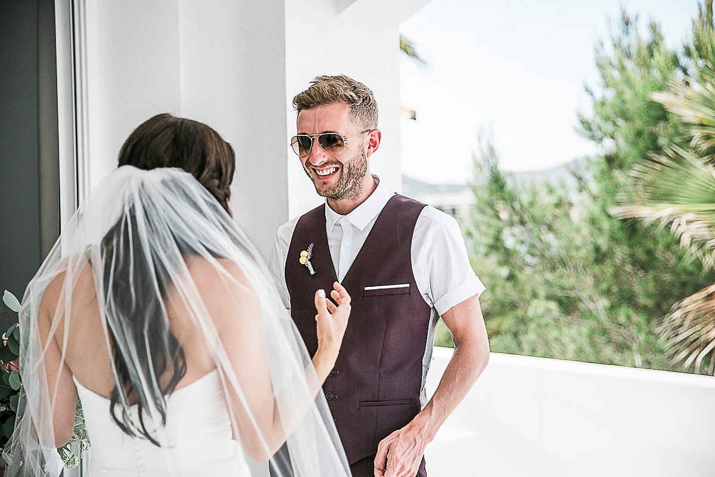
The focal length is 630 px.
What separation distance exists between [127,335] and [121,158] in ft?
1.22

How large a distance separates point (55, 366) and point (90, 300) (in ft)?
0.63

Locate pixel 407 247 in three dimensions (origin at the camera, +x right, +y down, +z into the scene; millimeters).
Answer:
(142, 26, 1790)

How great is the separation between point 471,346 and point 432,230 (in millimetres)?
337

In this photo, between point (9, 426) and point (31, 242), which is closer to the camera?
point (9, 426)

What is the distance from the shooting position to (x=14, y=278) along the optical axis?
8.15 feet

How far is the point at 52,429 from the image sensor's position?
1.36 m

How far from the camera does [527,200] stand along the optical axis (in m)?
8.84

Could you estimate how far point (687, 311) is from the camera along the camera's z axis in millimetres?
6559

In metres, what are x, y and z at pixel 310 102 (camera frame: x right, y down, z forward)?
(-0.14, -0.41, 1.90)

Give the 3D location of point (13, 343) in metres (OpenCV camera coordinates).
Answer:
(-1.01, 0.31, 1.86)

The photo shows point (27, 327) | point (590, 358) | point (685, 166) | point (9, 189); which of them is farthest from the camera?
point (590, 358)

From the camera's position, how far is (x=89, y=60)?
2.71 metres

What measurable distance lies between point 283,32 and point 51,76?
1.02 m

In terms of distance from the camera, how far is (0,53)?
8.05 feet

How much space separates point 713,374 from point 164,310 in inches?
243

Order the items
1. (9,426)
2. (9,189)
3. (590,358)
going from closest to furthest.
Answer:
1. (9,426)
2. (9,189)
3. (590,358)

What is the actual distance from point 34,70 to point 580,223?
704 cm

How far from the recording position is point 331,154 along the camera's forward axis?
1.86 metres

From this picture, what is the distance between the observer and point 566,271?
842 cm

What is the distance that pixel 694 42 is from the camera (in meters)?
6.74

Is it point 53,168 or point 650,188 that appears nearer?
point 53,168

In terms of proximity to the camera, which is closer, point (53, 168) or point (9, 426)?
point (9, 426)
